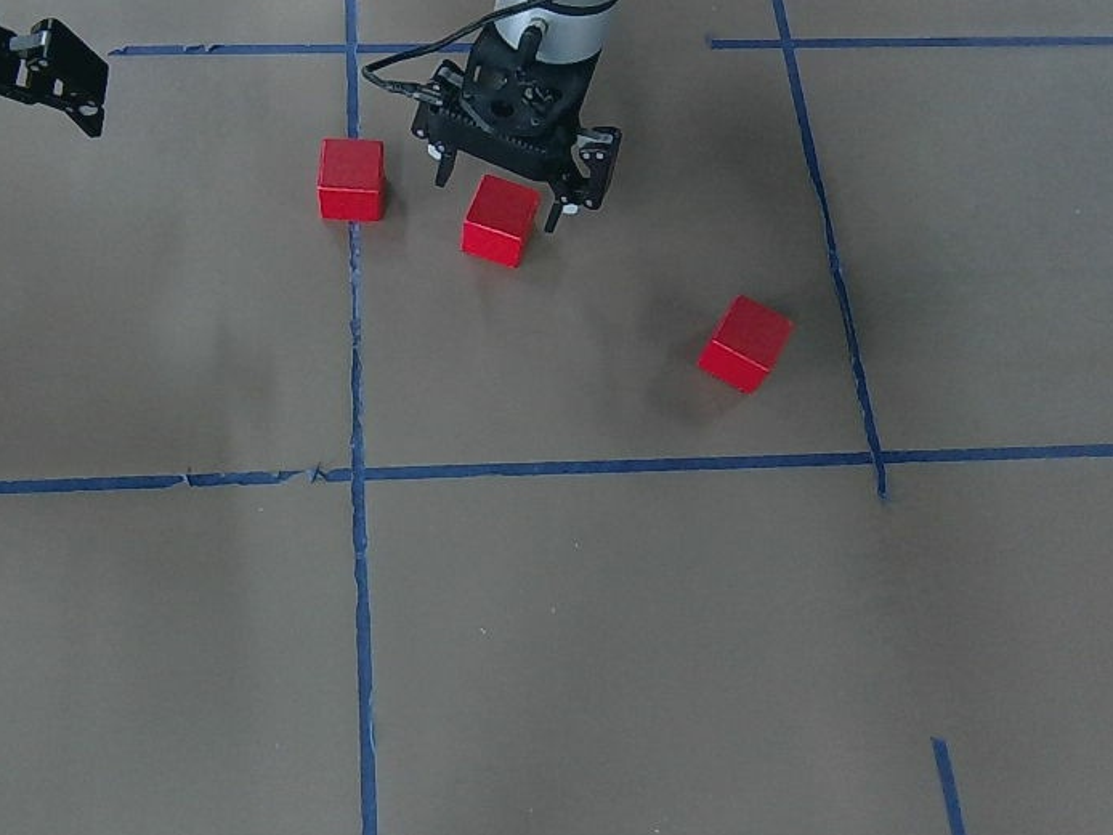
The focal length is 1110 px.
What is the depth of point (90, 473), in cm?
82.5
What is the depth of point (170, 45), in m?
0.987
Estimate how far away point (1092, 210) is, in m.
0.964
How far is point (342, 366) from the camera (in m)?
0.871
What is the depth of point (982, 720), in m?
0.780
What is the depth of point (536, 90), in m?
0.684
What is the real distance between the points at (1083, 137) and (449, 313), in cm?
60.1
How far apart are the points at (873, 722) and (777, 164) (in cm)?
46.2
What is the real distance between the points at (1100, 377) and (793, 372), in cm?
25.3
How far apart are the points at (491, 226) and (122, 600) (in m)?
0.393
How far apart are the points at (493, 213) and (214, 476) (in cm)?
29.7
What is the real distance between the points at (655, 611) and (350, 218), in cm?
39.3
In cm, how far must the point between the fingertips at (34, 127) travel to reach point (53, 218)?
17.6
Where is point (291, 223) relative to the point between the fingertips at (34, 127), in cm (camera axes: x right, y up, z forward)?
15.2, -4.7, 17.0
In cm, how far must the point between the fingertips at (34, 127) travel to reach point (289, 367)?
25.8
